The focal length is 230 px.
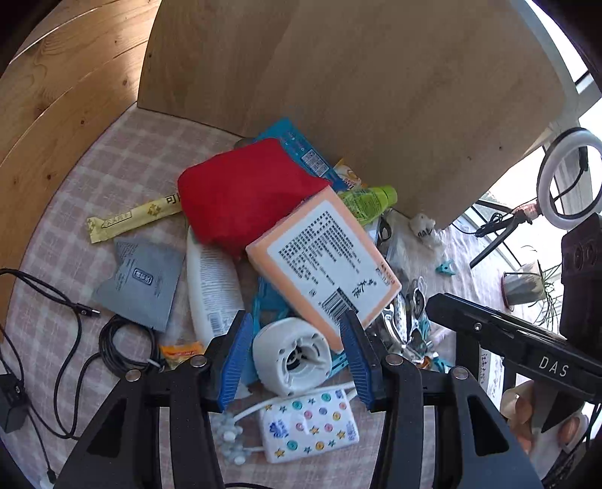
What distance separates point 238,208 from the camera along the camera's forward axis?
6.88 inches

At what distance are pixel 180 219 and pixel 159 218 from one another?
0.070 ft

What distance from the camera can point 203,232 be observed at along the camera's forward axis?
0.171 m

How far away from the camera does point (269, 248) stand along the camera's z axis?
0.526 ft

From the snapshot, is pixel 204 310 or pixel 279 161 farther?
pixel 279 161

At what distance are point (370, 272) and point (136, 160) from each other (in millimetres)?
279

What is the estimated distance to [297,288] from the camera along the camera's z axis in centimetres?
16.5

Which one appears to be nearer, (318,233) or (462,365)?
(318,233)

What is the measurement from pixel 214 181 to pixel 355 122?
0.186m

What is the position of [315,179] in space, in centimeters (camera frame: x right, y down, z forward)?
(1.7, -7.0, 20.6)

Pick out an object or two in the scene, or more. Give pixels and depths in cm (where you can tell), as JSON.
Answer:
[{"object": "wooden board", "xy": [376, 94], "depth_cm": 21.3}, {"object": "ring light", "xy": [569, 176]}, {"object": "star-patterned tissue pack", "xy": [311, 425], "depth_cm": 14.1}, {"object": "checked cloth", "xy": [124, 151], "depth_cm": 20.1}, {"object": "orange tissue pack", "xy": [323, 258], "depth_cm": 17.2}, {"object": "red pouch", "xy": [245, 192], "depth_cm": 18.0}]

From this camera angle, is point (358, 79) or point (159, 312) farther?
point (358, 79)

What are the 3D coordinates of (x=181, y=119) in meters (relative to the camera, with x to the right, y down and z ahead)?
(-0.159, -0.186, 0.249)

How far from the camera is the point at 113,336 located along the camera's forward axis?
5.63 inches

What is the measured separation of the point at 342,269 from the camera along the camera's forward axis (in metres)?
0.176

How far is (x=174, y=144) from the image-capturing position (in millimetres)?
233

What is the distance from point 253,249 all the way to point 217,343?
0.082m

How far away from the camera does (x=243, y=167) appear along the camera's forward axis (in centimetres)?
19.2
